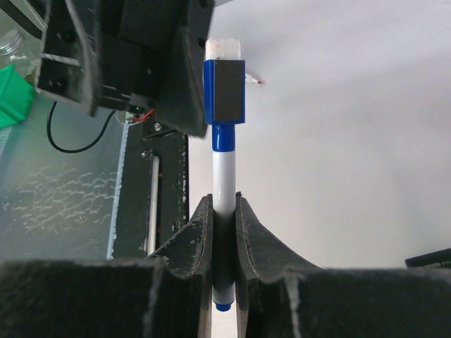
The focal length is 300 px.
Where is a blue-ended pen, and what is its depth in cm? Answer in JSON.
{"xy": [223, 65], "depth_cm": 10.3}
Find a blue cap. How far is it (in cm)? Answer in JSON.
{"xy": [223, 306], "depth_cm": 11.5}
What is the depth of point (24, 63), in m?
0.764
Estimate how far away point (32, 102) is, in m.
0.755
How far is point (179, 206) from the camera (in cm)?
45.1
